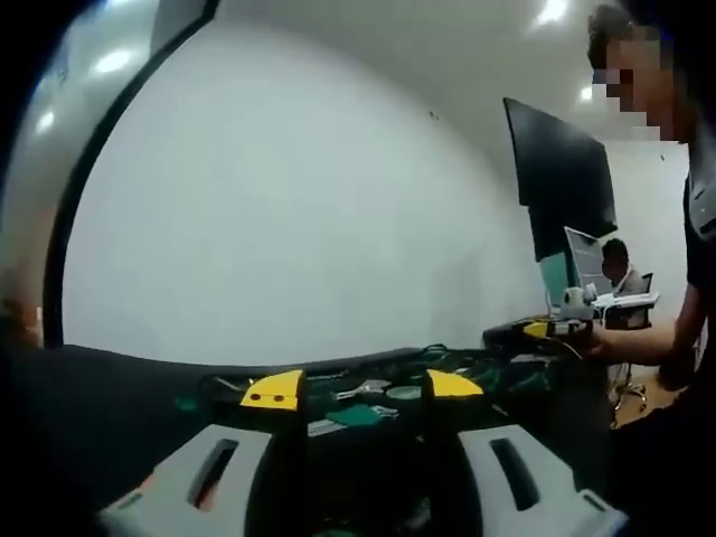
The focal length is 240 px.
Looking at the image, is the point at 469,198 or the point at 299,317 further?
the point at 469,198

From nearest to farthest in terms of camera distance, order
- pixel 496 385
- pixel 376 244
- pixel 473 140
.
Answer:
1. pixel 496 385
2. pixel 376 244
3. pixel 473 140

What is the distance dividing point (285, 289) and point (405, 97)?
1442mm

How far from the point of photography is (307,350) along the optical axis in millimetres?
643

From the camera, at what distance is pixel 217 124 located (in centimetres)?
55.5

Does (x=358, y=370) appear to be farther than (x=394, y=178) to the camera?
No

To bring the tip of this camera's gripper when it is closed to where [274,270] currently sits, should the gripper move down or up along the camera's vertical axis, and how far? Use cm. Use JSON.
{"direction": "up", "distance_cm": 4.4}

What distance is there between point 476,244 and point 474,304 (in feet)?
1.233

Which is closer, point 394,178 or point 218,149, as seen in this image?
point 218,149

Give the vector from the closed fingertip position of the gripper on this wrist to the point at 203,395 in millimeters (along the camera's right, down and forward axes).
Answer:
(-193, 106, 87)

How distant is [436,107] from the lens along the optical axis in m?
1.507

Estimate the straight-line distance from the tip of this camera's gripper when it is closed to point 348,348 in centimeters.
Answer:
64.0

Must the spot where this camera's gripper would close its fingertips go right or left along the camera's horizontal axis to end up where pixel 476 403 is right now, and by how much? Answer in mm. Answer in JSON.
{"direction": "right", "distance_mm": 46}

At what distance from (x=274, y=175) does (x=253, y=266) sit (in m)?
0.296

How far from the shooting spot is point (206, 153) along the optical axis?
531 mm

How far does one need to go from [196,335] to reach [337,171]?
70.4cm

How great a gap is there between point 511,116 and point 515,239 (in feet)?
5.488

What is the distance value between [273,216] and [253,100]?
48.5 centimetres

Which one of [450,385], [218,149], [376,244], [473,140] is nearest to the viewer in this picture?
[450,385]

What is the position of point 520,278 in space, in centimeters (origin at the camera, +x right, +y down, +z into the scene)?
(141.5, 9.0, 179.3)

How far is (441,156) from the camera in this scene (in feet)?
4.276

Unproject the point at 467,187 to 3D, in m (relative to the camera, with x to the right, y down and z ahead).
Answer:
(0.694, -0.537, 1.415)

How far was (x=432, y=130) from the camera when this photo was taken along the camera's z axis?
1.332 m

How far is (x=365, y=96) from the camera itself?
1.021 meters

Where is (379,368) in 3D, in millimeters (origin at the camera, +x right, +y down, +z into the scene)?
(32, 194, 429)

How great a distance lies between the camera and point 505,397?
0.670 feet

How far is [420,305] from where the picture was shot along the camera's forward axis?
96.3 cm
